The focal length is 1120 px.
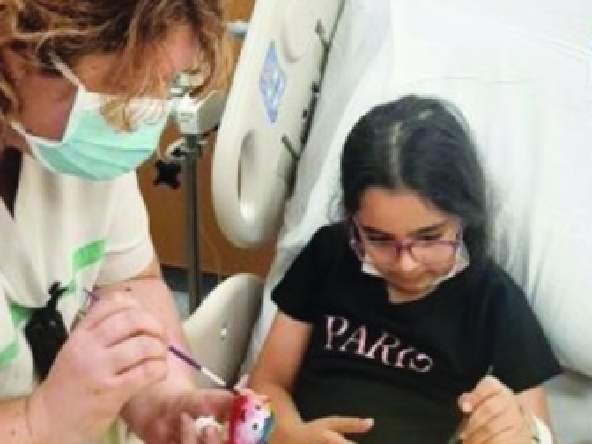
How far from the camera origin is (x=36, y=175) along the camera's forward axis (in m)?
1.16

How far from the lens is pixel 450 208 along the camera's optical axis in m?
1.46

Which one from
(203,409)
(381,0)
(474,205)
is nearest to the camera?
(203,409)

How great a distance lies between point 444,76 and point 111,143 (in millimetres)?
732

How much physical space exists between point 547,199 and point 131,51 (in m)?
0.75

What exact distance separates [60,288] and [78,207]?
10 cm

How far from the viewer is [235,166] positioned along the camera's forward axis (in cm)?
163

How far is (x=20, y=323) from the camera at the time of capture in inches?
46.1

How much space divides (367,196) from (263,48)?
0.31 meters

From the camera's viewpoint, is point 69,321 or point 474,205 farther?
point 474,205

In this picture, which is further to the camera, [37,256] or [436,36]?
[436,36]

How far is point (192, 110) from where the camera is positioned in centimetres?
164

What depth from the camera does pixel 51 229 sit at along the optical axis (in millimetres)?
1194

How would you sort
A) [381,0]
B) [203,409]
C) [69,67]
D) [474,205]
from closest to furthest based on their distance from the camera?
[69,67] → [203,409] → [474,205] → [381,0]

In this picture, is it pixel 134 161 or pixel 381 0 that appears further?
pixel 381 0

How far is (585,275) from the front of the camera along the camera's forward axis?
1524 millimetres

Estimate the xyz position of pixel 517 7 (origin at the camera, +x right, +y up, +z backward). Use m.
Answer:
(0.38, 0.37, -1.93)

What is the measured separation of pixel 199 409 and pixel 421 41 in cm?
78

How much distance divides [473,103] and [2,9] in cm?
84

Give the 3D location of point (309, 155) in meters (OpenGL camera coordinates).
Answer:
(0.02, 0.11, -1.85)

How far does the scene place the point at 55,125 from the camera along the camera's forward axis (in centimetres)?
106

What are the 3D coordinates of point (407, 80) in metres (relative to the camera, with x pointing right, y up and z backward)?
(0.17, 0.21, -1.69)

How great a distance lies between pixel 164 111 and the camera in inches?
44.1
